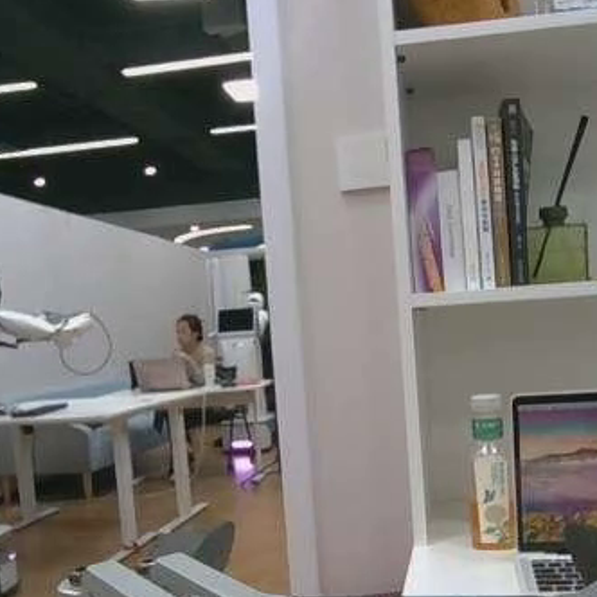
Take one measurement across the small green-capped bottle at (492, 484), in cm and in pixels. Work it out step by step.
Physical span ≈ 20.3 cm
Edges: (491, 394), (494, 548)
Apparent span = sqrt((494 - 491)^2 + (548 - 394)^2) = 154 px
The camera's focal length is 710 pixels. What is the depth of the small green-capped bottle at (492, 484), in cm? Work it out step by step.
Distance from the camera = focal length * physical span / apparent span = 710 * 20.3 / 154 = 93.6 cm
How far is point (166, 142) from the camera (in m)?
6.368
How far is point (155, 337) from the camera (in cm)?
634.3
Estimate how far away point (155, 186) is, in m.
6.533
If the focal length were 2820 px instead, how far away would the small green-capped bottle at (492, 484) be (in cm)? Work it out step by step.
Distance from the camera = focal length * physical span / apparent span = 2820 * 20.3 / 154 = 371.7 cm
